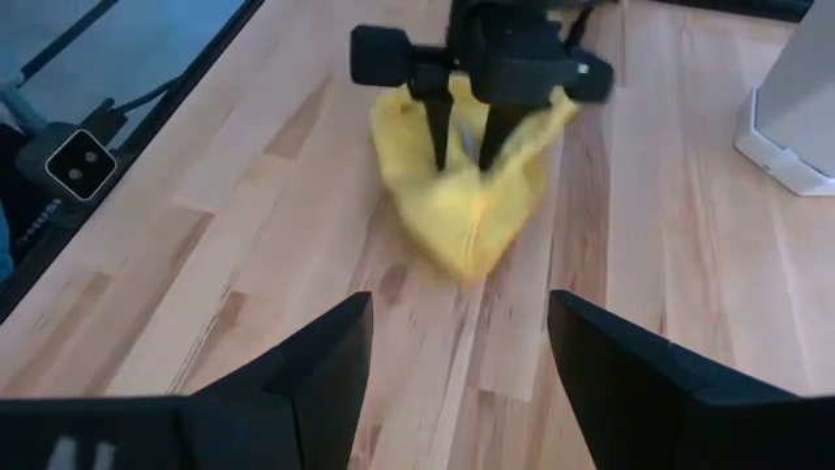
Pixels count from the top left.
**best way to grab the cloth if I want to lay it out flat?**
Pinch it by two corners, lift it gently, and lower it while keeping it spread.

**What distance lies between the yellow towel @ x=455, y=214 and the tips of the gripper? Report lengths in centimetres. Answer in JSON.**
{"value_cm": 19.2}

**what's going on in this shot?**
A black robot gripper is holding a yellow cloth over a light wooden tabletop, with another black gripper's fingers in the foreground.

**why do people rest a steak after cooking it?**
Resting helps the meat hold onto its juices when you slice it.

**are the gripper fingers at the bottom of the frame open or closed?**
Open, with nothing between them

